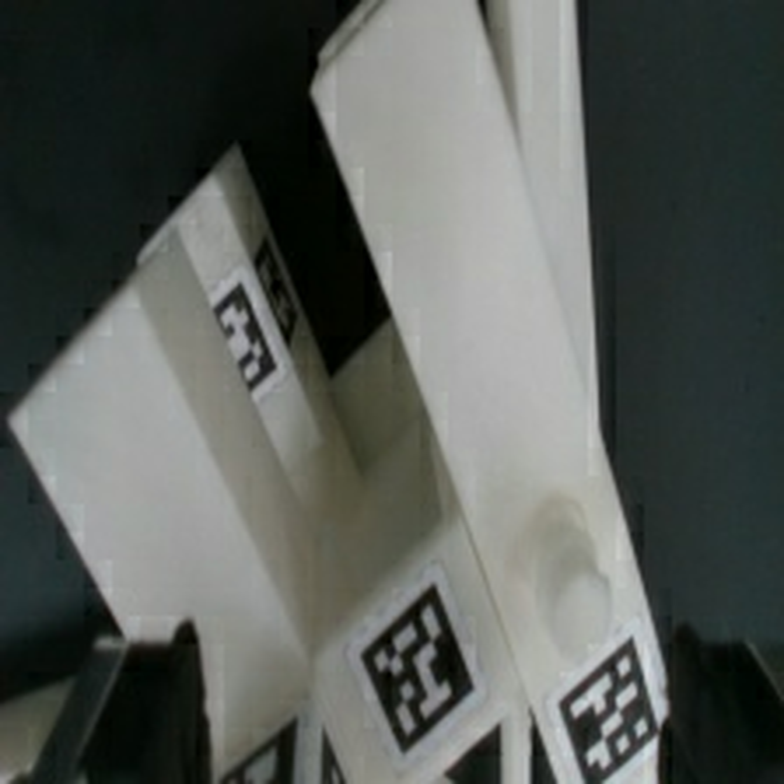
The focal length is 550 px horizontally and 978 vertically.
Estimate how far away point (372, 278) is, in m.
0.207
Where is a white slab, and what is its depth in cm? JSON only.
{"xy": [411, 110], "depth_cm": 9.9}
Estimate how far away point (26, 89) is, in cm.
18.6
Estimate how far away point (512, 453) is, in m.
0.113
